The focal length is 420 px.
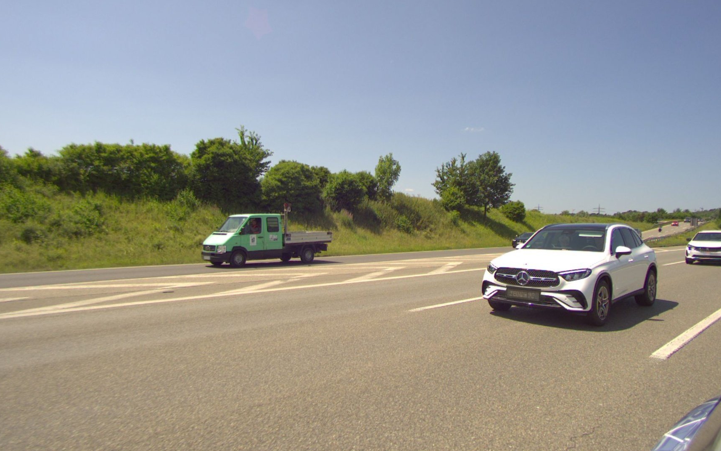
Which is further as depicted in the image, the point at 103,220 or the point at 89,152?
the point at 89,152

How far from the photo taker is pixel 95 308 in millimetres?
7409

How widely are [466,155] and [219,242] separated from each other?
1650 inches

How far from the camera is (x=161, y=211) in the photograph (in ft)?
78.8

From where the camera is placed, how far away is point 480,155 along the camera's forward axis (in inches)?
2089

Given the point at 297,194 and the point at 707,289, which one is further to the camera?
the point at 297,194

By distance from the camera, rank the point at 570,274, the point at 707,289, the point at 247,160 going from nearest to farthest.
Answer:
the point at 570,274
the point at 707,289
the point at 247,160

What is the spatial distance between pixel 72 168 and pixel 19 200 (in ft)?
14.4

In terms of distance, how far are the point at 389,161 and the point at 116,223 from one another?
26.1m

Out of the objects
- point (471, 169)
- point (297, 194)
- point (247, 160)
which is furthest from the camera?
point (471, 169)

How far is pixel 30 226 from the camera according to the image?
17699 mm

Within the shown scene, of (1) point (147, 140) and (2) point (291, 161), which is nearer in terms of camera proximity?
(1) point (147, 140)

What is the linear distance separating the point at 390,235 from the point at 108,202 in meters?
21.1

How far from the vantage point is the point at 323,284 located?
441 inches

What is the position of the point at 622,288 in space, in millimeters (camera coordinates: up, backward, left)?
(-1045, -7418, -4529)

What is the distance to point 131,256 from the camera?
18488 millimetres

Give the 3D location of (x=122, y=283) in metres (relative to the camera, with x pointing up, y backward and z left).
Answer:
(-1.48, -10.79, 6.31)

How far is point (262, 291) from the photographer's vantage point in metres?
9.73

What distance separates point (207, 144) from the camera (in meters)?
28.5

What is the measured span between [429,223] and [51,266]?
1283 inches

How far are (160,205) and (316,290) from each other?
58.8 ft

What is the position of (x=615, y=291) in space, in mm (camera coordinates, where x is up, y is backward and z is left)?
(-1036, -7002, -4164)

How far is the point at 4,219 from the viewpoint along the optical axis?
701 inches
